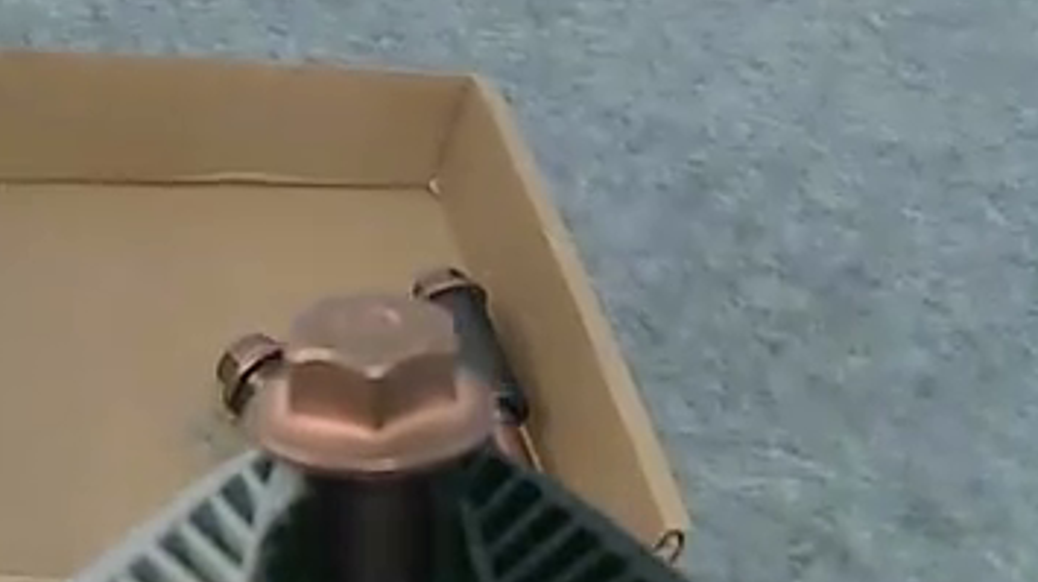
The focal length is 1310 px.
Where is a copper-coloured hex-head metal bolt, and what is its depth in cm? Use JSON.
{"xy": [255, 352], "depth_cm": 29.4}
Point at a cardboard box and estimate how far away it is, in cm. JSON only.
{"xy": [80, 220], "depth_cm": 33.5}
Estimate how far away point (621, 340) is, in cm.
35.0
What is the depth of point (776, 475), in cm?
32.5
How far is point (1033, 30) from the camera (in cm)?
54.6
